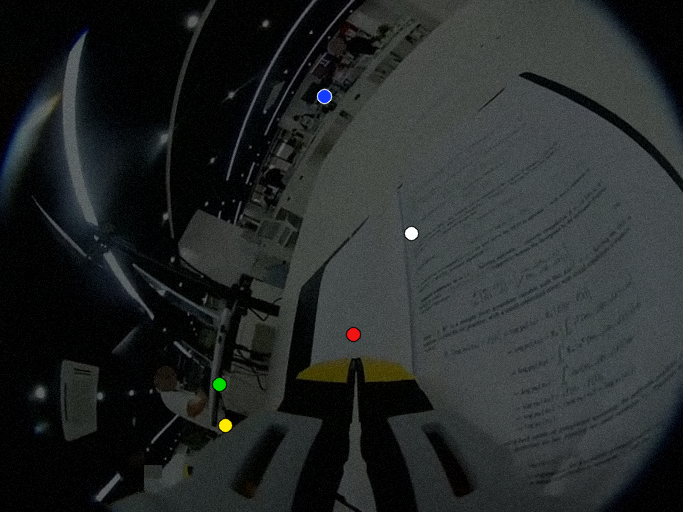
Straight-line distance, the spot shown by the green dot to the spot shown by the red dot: 0.366 m.
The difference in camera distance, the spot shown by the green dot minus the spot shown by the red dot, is 0.151 m.
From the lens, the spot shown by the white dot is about 0.178 m away.
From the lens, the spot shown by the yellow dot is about 1.389 m away.
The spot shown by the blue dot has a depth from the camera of 4.415 m.
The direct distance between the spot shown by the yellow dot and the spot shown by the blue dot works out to 6.316 m.
